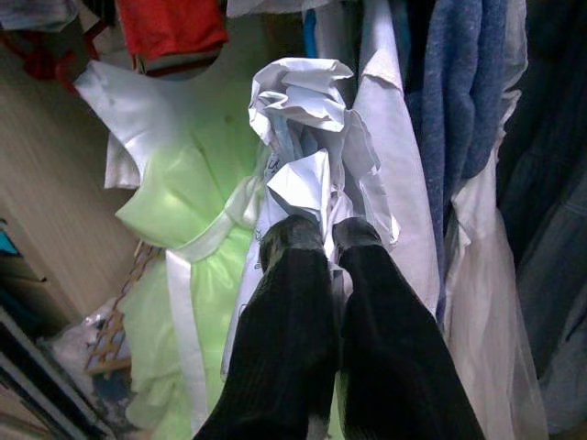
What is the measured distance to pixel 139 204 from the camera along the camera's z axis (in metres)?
0.388

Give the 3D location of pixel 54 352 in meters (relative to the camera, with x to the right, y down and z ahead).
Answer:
(-0.425, 0.244, 0.661)

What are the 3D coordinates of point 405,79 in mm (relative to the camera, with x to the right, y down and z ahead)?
(73, -88, 238)

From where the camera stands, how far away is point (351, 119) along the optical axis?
10.9 cm

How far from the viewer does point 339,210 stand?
10.5 cm

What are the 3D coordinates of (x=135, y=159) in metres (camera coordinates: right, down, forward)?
(-0.165, -0.059, 0.388)

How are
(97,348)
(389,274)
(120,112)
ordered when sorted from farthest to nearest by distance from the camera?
(97,348) → (120,112) → (389,274)

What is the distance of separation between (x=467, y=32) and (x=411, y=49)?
0.035 meters

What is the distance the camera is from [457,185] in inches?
10.63

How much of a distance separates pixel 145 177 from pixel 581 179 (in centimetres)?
45.6

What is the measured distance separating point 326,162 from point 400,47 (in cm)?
16.6

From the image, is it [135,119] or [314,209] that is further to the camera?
[135,119]

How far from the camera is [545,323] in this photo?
46.1 cm

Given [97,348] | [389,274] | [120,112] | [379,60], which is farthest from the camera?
[97,348]

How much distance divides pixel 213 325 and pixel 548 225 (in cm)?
41.8

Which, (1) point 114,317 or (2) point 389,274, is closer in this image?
(2) point 389,274

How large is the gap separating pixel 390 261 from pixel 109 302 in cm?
83.0

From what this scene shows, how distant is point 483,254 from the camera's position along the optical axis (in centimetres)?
29.0

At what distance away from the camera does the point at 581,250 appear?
16.22 inches

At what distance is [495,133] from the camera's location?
0.245 meters

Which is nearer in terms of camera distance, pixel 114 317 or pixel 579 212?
pixel 579 212

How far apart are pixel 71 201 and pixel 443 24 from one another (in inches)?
26.60

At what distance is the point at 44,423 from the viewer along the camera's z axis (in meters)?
0.699
